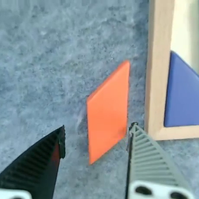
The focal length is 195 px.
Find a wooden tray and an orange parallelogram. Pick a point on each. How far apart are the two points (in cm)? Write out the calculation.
Wooden tray: pixel (158, 65), depth ≈ 11.1 cm
Orange parallelogram: pixel (108, 112), depth ≈ 12.5 cm
Gap in the image plane ≈ 3.7 cm
Depth gap = 12.5 - 11.1 = 1.4 cm
Distance = √(gap in the image plane² + depth gap²) = √(3.7² + 1.4²) = 4.0 cm
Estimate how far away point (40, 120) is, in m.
0.137
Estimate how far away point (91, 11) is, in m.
0.109
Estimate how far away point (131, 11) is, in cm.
10.8
